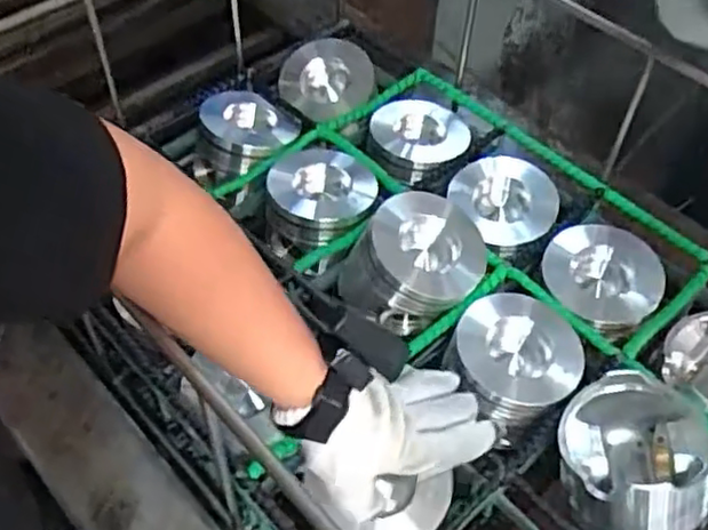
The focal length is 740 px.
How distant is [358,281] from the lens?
2.258 feet

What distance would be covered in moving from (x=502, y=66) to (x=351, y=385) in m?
1.230

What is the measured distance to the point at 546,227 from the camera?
0.729 m

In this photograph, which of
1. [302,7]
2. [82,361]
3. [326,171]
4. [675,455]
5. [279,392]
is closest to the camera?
[279,392]

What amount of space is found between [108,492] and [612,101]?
1268 mm

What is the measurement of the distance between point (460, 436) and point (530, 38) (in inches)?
43.03

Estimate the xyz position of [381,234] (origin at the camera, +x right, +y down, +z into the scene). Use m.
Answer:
(0.026, -0.028, 0.689)

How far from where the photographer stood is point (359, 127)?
2.683 ft

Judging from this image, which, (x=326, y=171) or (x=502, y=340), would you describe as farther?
(x=326, y=171)

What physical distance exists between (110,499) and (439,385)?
287mm

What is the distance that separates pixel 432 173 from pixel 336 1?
0.462 m

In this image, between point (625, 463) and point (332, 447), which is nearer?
point (332, 447)

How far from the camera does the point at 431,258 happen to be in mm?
675

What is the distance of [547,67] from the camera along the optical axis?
4.931 ft

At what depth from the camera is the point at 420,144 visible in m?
0.799

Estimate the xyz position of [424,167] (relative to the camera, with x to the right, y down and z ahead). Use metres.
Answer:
(0.075, -0.104, 0.783)

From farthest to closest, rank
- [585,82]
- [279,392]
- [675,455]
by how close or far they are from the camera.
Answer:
[585,82] > [675,455] > [279,392]

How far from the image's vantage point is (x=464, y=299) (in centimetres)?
65.5

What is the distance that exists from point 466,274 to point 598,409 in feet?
0.509

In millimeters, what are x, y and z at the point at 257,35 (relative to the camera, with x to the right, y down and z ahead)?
(-156, -372, 1191)

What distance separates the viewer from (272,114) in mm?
834

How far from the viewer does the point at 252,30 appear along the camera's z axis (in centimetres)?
118.9

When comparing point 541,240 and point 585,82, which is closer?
point 541,240
